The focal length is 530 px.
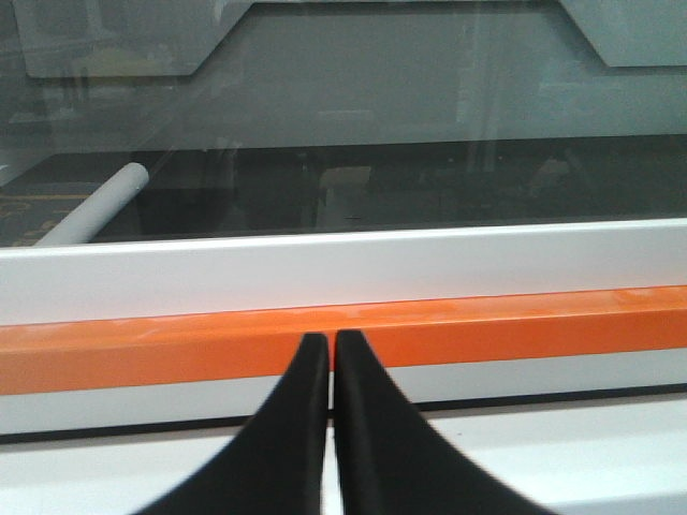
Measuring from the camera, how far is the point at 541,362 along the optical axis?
0.877 ft

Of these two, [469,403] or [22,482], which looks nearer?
[22,482]

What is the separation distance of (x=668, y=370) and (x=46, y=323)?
1.008 ft

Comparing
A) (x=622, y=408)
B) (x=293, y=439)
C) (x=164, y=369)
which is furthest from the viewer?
(x=622, y=408)

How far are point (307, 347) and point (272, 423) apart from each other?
0.085 ft

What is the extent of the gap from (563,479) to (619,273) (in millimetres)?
103

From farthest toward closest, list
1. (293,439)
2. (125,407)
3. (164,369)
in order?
(125,407) → (164,369) → (293,439)

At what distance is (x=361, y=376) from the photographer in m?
0.10

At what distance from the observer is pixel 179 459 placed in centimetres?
25.7

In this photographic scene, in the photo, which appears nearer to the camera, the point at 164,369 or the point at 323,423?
the point at 323,423

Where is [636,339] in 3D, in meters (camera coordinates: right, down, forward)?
(0.147, 0.050, 0.258)

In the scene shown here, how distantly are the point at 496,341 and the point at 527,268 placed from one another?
4.1cm

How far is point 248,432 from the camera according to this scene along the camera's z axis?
0.252ft

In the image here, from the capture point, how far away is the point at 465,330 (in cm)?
24.5

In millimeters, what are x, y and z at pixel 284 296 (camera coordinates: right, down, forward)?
(-22, 29, 254)

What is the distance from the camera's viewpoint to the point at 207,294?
0.25 meters

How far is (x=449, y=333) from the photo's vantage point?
9.63 inches

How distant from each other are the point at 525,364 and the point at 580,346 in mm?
28

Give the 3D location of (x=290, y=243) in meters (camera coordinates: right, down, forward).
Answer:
(-0.019, 0.004, 0.247)

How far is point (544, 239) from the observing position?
0.854 ft

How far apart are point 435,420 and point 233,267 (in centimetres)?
13.4

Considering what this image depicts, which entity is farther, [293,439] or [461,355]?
[461,355]

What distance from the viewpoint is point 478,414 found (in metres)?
0.29
